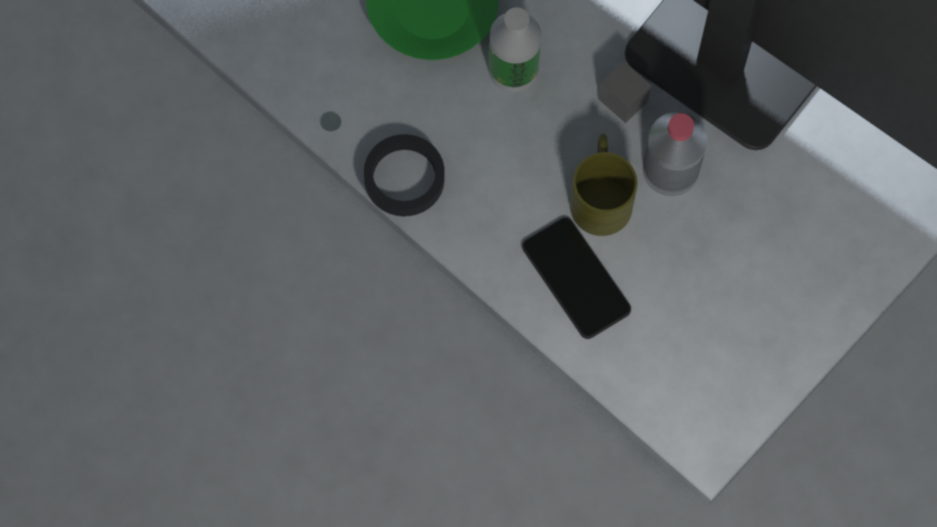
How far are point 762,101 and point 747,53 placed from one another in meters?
0.076

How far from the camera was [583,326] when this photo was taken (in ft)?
9.702

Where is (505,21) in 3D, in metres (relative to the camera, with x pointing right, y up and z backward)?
(0.044, 0.287, -2.937)

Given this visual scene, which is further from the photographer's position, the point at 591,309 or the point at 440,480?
the point at 440,480

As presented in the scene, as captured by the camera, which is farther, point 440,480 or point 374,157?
point 440,480

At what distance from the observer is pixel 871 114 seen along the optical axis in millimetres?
2934

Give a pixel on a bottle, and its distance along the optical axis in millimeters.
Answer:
(674, 154), 2921 millimeters

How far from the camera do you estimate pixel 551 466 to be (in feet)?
11.787

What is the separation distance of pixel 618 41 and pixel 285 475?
0.890 meters

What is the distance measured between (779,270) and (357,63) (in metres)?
0.581

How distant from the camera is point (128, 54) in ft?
12.479

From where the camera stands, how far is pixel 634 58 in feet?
10.078

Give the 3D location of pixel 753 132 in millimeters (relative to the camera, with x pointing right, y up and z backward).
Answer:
(351, 161, -3040)

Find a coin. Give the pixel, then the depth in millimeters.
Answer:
(331, 121), 3049 millimeters

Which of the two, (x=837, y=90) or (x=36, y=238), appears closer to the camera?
(x=837, y=90)

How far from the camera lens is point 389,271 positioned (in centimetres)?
369.0

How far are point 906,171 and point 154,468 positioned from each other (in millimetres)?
1207

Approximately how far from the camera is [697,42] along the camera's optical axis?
3080mm

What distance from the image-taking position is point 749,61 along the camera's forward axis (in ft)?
10.080
